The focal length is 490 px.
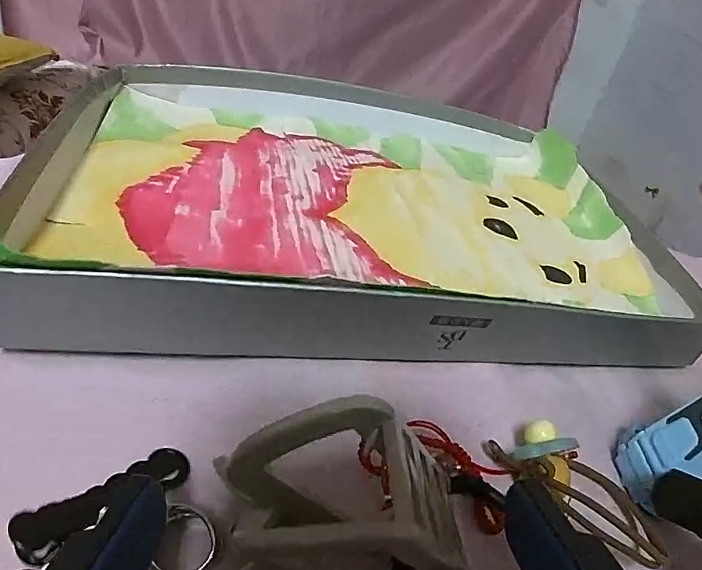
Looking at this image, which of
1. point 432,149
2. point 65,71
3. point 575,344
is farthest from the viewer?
point 65,71

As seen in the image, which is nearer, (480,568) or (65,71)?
(480,568)

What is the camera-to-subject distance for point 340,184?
10.84 inches

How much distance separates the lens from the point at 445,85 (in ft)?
4.179

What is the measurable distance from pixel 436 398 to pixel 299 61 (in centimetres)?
122.2

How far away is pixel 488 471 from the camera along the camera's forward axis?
0.152 m

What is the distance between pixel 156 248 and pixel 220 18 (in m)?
1.161

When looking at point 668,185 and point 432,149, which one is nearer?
point 432,149

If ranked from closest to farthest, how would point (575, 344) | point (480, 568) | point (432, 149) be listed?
point (480, 568) < point (575, 344) < point (432, 149)

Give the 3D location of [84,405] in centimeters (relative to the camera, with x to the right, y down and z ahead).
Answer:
(-8.4, 3.6, 13.5)

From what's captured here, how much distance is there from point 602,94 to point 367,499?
1.617m

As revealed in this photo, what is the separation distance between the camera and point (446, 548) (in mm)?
87

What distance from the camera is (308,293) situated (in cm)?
14.4

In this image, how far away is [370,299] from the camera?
5.91 inches

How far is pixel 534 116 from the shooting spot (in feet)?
4.448

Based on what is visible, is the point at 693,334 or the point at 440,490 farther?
the point at 693,334

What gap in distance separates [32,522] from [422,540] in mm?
98

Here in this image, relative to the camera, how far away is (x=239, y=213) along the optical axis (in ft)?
0.754

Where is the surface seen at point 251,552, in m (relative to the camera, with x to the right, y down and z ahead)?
(-0.017, 0.046, 0.075)

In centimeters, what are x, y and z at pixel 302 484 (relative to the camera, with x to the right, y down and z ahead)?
(-1.4, 5.8, 13.5)

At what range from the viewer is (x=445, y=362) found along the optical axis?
187 mm

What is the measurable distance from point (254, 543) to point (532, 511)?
5.7 cm

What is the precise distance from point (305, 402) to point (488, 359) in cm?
7.7
